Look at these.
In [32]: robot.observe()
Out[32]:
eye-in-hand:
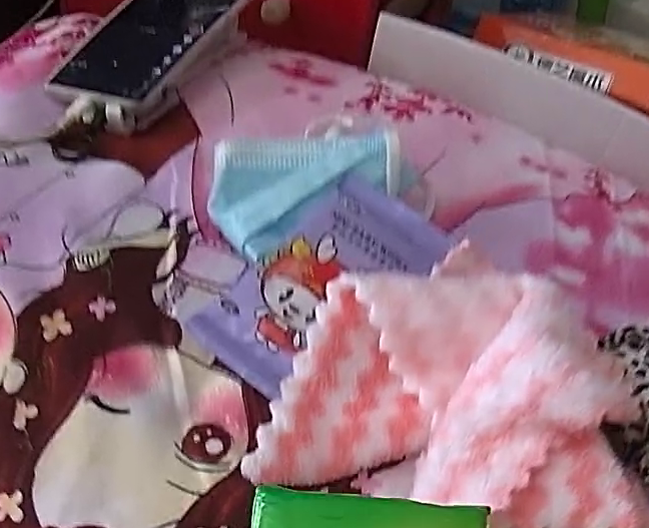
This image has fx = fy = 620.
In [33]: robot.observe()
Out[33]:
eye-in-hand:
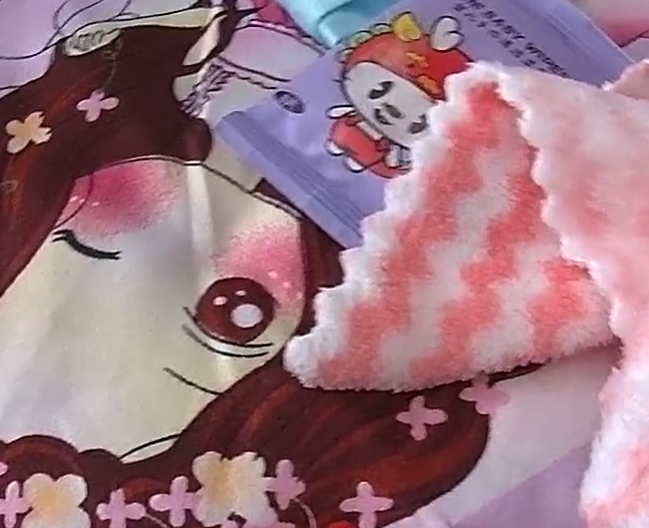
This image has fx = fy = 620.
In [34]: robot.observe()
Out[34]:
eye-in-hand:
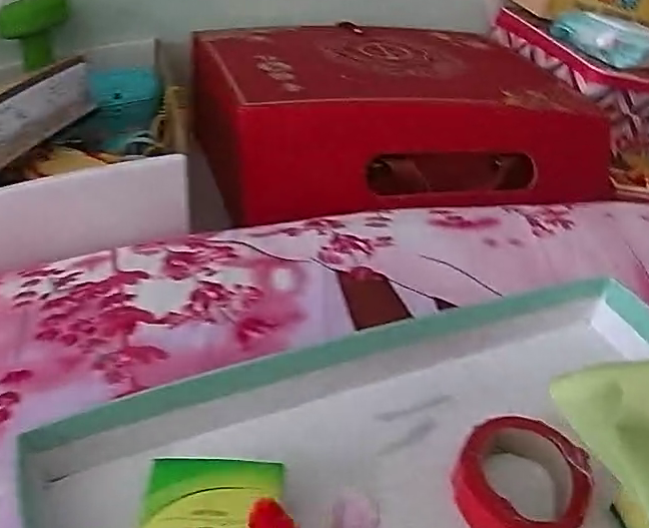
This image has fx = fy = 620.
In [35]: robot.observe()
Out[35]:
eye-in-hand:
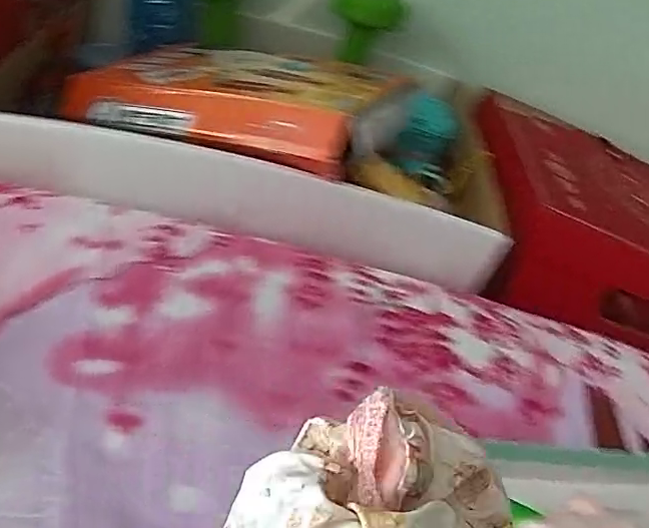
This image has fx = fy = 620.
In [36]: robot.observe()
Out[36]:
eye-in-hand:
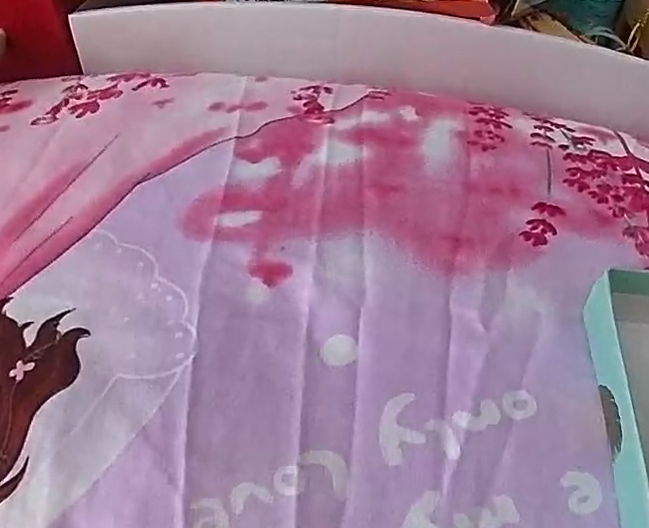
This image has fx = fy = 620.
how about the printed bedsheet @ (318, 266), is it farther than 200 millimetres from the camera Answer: Yep.
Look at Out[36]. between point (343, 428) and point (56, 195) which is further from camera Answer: Point (56, 195).
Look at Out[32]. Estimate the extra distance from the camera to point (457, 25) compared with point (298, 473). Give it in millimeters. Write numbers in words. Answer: Four hundred eleven millimetres.
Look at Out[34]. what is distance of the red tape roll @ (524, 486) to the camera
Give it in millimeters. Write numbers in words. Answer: Two hundred twenty-seven millimetres.
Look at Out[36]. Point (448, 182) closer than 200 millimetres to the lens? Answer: Nope.
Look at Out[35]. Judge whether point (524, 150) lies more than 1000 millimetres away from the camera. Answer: Nope.
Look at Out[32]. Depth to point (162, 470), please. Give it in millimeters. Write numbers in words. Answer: Two hundred eleven millimetres.
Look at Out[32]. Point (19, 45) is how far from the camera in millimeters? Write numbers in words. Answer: Four hundred eight millimetres.
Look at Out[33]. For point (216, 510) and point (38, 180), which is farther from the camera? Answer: Point (38, 180).
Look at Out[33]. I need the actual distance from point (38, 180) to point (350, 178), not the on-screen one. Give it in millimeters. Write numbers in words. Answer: Eighty-four millimetres.
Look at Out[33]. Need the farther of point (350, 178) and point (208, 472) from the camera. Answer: Point (350, 178).
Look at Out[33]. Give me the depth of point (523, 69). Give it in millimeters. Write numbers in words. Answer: One hundred thirty-six millimetres.
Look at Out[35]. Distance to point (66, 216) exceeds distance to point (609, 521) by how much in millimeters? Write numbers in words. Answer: One hundred twenty-four millimetres.
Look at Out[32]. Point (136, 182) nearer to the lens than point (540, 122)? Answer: Yep.
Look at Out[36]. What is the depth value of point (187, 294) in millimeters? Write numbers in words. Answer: Two hundred fifty millimetres.
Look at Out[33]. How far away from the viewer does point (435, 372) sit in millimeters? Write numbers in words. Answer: One hundred thirty millimetres.
